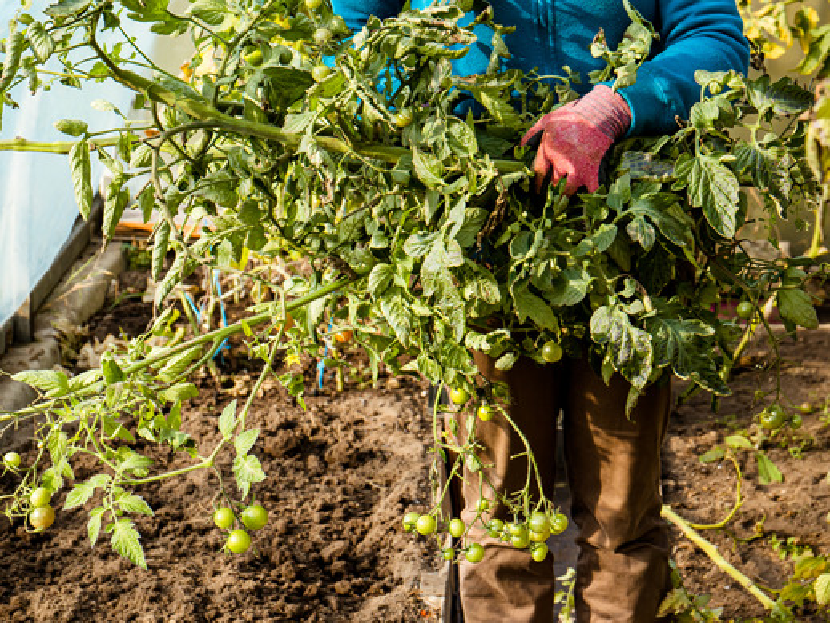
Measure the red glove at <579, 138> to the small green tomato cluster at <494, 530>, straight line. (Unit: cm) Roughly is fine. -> Approximately 48 cm.
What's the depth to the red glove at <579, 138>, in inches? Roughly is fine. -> The depth is 65 in.
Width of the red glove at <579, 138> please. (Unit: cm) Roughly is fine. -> Maybe 8 cm.
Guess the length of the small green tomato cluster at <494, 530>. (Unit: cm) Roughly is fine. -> Maybe 18 cm.
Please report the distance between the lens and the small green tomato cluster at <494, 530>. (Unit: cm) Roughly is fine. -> Maybe 175 cm.
